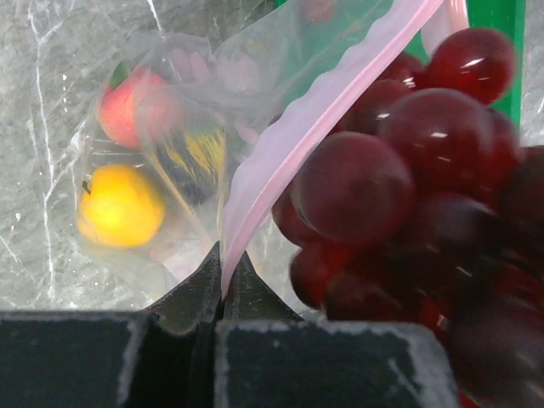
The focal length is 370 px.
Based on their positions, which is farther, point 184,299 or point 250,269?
point 250,269

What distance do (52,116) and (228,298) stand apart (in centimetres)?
33.6

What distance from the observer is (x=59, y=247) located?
14.20 inches

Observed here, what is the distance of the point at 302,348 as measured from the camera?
3.3cm

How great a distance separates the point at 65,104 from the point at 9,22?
83 mm

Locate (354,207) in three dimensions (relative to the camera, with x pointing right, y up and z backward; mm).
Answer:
(17, -1, -77)

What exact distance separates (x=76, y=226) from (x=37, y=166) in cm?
7.0

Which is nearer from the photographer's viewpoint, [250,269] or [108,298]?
[250,269]

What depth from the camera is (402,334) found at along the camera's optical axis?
3.4cm

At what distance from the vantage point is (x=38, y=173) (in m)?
0.343

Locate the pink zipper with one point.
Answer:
[312,119]

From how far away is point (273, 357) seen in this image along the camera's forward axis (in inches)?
1.26

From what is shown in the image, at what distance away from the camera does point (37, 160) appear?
0.341 meters

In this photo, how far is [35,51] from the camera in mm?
323

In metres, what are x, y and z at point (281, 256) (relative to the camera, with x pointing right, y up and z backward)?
(0.010, -0.060, -0.423)

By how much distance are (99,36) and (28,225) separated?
19.9 centimetres

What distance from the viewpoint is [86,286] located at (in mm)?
375

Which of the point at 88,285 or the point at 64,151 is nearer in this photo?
the point at 64,151
